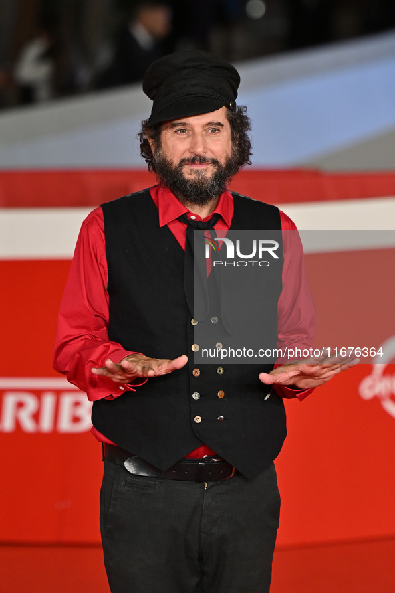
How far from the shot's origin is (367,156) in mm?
13977

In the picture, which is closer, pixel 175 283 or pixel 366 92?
pixel 175 283

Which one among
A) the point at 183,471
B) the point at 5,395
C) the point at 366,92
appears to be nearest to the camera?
the point at 183,471

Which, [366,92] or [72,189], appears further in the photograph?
[366,92]

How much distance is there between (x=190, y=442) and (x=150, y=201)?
64 centimetres

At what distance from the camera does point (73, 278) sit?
3.35 meters

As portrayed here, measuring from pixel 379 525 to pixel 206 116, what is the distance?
2.40 metres

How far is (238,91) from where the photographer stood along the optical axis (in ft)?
45.0

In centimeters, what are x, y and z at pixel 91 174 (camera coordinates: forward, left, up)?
(567, 43, 50)

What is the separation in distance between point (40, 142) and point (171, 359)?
9.19m

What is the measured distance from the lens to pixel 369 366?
526 cm

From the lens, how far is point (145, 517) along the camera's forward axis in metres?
3.27

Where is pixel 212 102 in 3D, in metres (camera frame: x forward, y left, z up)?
(3.28, -0.04, 0.46)

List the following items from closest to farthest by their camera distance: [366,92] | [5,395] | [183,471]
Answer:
1. [183,471]
2. [5,395]
3. [366,92]

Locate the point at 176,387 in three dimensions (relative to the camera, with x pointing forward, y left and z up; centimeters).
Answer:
(329, 5, -21)

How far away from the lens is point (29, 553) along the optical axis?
16.6ft

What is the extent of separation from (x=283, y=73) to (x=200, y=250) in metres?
11.5

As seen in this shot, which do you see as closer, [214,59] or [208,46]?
[214,59]

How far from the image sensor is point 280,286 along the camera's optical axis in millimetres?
3477

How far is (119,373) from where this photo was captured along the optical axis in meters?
2.98

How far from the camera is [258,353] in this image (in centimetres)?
339

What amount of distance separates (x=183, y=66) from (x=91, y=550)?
7.80 ft

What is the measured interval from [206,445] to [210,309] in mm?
332
